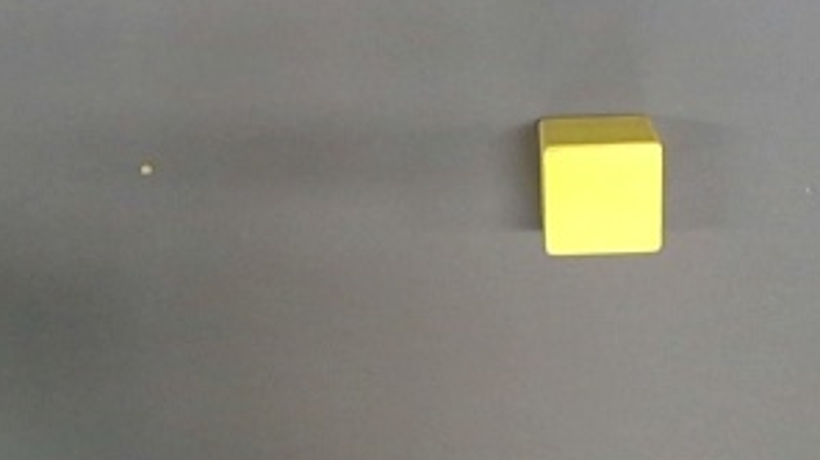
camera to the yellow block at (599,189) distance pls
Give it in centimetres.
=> 45.7 centimetres
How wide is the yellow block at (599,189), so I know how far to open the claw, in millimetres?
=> 53 millimetres
